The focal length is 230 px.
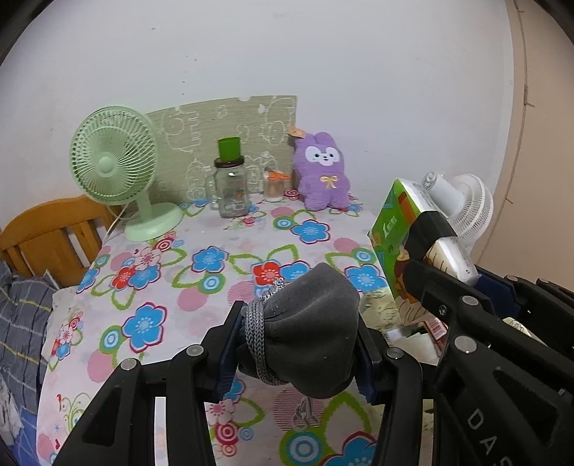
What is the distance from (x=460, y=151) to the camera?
2.348 feet

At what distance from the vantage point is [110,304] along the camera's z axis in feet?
1.028

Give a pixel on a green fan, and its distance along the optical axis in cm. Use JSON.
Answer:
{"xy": [115, 169], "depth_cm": 34.3}

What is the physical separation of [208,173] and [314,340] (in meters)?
0.626

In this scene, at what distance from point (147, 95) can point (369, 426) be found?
794 millimetres

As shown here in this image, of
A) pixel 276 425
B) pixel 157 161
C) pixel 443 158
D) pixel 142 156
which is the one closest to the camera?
pixel 276 425

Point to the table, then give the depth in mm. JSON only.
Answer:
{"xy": [223, 285], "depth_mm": 366}

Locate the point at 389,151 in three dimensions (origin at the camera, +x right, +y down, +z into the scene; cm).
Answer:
(33.5, -27.5, 68.4)

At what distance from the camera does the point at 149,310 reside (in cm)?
31.3

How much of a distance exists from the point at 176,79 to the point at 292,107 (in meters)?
0.326

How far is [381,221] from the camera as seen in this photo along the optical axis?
135 millimetres

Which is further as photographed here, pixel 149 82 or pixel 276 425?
pixel 149 82

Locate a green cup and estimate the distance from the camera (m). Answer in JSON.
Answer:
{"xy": [229, 149], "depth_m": 0.475}

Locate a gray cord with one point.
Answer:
(254, 337)

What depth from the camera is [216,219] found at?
552mm

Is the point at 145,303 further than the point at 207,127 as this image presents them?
No

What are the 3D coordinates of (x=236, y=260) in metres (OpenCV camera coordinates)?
(-0.094, 0.050, 0.419)

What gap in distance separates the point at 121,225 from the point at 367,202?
31.42 inches

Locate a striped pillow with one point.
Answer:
(15, 315)

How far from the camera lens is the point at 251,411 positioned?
0.650 feet

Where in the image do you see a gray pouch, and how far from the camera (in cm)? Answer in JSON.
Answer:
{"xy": [312, 334], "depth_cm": 8.1}

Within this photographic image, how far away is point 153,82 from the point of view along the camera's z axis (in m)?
0.440

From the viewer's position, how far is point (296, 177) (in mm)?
679
